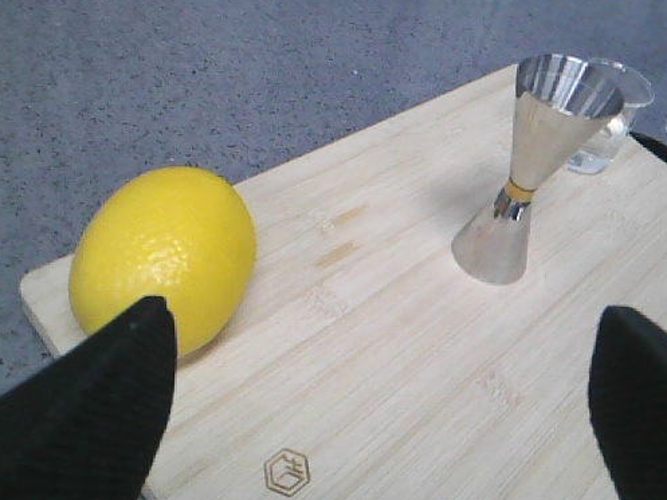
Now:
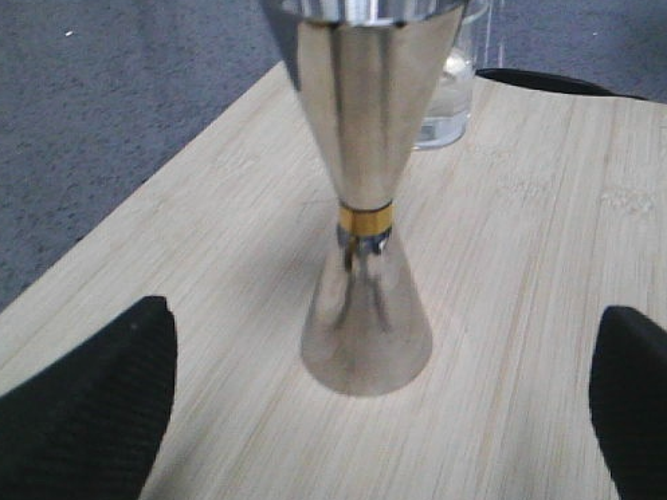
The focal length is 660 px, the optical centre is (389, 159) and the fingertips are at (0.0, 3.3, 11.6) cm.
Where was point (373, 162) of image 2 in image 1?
[534, 166]
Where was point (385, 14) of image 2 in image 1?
[570, 107]
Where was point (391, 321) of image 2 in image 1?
[508, 250]
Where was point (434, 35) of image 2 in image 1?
[588, 124]
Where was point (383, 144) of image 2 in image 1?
[542, 161]
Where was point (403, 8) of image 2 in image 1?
[582, 105]
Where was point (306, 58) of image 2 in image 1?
[525, 105]
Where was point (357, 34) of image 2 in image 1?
[551, 111]
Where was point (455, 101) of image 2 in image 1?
[605, 149]
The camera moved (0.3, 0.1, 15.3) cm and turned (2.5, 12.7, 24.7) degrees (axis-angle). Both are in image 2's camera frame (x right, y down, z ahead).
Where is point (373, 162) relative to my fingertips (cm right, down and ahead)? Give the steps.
Match in image 1: (534, 166)
Lens distortion: small, but there's too little parallax to triangulate reliably
Depth ≈ 15.3 cm
Right of the camera = (x − centre x) × depth / focal length = (373 − 389) × 15.3 / 660 = -0.4 cm
Down from the camera = (y − centre y) × depth / focal length = (162 − 159) × 15.3 / 660 = 0.1 cm
Offset = (right, down, depth) − fingertips = (-0.4, 0.1, 15.3) − (0.0, 3.3, 11.6) = (-0.4, -3.2, 3.7) cm
Between the fingers? no
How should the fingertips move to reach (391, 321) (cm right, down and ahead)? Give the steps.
Match in image 1: (508, 250)
Lens distortion: small
With the camera's turn undone = (508, 250) rotated by (-2.5, -12.7, -24.7) degrees = (398, 250)
Disparity in y = 250 − 321 = -71 px
Pixels from centre = 250 − 159 = 91 px
Depth = (focal length × move down − pixels from centre × move ahead) / disparity = (660 × 0.1 − 91 × 15.3) / (-71) = (66 − 1392.3) / (-71) = -1326.3 / (-71) = 18.7 cm
Right of the camera = (x − centre x) × depth / focal length = (391 − 389) × 18.7 / 660 = 0.1 cm
Down from the camera = (y − centre y) × depth / focal length = (321 − 159) × 18.7 / 660 = 4.6 cm
Offset = (right, down, depth) − fingertips = (0.1, 4.6, 18.7) − (0.0, 3.3, 11.6) = (0.1, 1.3, 7.1) cm
Between the fingers? no
